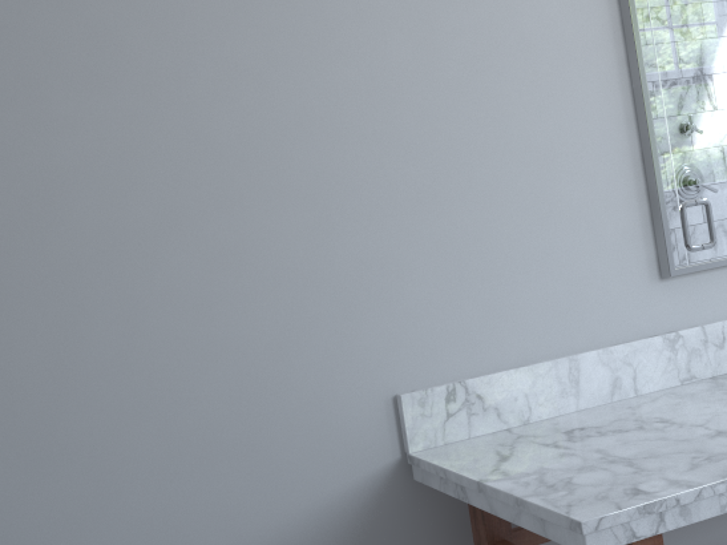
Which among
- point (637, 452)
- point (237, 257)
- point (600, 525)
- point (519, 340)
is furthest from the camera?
point (519, 340)

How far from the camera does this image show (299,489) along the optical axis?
7.04ft

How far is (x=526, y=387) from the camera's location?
89.6 inches

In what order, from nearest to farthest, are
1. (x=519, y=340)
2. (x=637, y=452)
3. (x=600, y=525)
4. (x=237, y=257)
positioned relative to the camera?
(x=600, y=525) < (x=637, y=452) < (x=237, y=257) < (x=519, y=340)

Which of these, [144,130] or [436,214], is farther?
[436,214]

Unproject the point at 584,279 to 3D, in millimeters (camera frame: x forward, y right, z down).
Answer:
(2342, 441, 15)

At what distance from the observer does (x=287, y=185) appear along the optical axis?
2.13 meters

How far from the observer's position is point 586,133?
234 cm

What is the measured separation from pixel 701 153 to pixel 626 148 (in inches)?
6.6

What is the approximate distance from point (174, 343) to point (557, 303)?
29.6 inches

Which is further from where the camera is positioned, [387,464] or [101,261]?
[387,464]

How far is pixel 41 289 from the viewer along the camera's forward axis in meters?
1.99

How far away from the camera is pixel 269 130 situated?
6.95 feet

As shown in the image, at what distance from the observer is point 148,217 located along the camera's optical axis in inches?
80.6

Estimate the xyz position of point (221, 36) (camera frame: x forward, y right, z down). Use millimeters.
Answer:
(2087, -252, -418)

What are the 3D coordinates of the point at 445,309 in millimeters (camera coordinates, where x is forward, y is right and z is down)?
(2239, 157, 69)

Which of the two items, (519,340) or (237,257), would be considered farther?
(519,340)

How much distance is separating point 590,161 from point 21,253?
3.60 ft

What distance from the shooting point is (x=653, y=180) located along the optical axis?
237cm

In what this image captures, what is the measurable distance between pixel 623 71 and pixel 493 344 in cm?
63

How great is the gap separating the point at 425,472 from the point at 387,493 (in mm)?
100

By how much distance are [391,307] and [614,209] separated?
0.52 meters

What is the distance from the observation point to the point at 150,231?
2.05m
